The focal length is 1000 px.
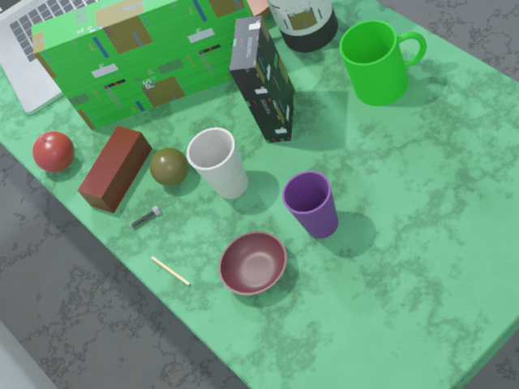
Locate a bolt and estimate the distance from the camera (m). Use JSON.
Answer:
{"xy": [147, 216], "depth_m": 1.430}

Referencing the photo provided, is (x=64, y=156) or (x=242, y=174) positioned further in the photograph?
(x=64, y=156)

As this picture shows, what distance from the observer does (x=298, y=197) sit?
131.9 cm

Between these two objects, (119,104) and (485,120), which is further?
(119,104)

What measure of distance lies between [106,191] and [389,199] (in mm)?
407

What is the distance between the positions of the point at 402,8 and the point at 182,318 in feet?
4.421

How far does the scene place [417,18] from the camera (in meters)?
2.410

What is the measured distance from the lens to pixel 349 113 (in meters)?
1.429

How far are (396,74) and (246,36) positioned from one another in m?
0.217

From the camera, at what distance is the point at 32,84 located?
1642 mm

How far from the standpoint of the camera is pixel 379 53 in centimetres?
143.8

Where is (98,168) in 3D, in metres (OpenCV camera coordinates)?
(-0.235, -0.037, 1.458)

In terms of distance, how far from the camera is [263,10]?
5.039 ft

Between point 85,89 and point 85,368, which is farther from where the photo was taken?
point 85,368

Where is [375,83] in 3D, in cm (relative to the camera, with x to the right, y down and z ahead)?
(16.0, -15.3, 137.7)

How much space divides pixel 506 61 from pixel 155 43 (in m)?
1.093

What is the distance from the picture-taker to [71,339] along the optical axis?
87.53 inches

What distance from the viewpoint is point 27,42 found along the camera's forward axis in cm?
169.8
